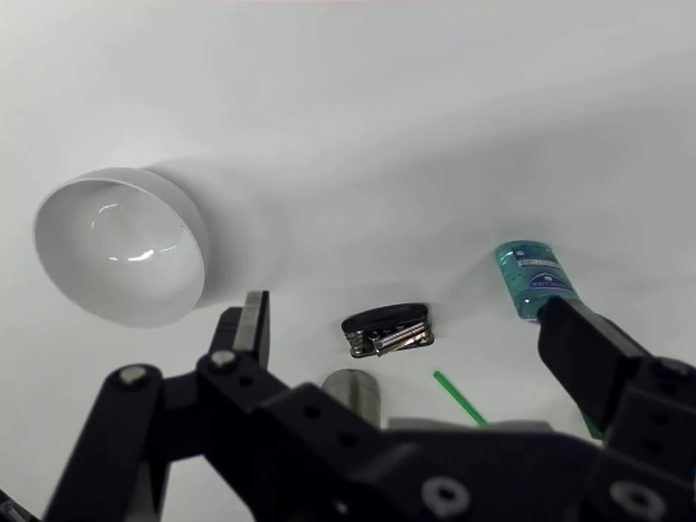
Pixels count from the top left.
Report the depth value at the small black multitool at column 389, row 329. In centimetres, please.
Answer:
49.6 centimetres
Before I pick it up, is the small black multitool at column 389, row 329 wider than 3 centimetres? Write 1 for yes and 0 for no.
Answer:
1
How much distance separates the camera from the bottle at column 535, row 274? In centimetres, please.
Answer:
40.6 centimetres
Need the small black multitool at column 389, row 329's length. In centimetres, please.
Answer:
8.6 centimetres
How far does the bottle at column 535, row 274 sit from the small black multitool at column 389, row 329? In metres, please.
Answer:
0.148 metres
